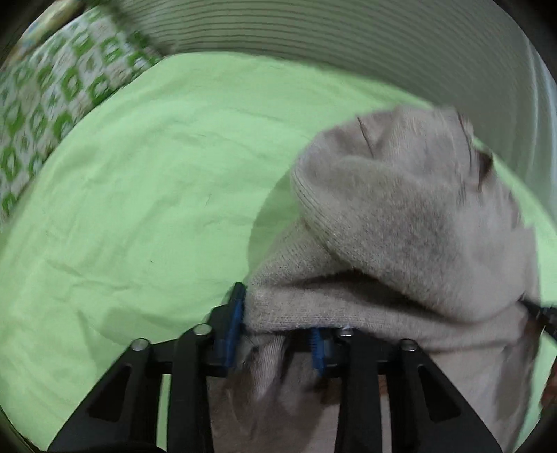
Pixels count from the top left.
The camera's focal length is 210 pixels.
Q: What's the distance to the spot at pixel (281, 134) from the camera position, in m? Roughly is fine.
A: It's about 0.22 m away.
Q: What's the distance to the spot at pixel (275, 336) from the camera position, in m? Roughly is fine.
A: It's about 0.10 m away.
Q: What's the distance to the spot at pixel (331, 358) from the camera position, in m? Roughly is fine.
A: It's about 0.07 m away.
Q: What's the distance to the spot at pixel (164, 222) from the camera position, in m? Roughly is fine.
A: It's about 0.18 m away.
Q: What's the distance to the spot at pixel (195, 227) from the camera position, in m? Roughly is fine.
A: It's about 0.18 m away.
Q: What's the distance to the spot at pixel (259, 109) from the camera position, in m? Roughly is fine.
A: It's about 0.23 m away.
